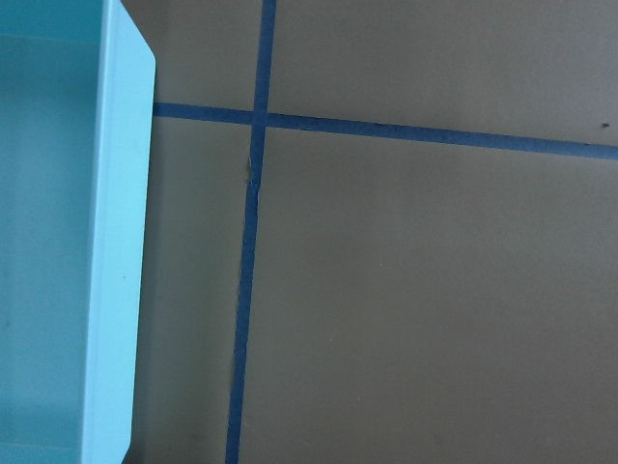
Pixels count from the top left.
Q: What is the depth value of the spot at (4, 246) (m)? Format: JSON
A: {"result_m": 0.327}
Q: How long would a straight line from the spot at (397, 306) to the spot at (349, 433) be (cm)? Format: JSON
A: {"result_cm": 10.7}
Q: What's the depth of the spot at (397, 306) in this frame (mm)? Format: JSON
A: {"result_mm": 345}
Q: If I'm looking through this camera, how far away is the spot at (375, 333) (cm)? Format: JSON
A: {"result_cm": 34.6}
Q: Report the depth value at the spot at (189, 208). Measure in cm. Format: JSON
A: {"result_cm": 33.3}
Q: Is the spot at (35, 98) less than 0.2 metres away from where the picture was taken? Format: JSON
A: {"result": false}
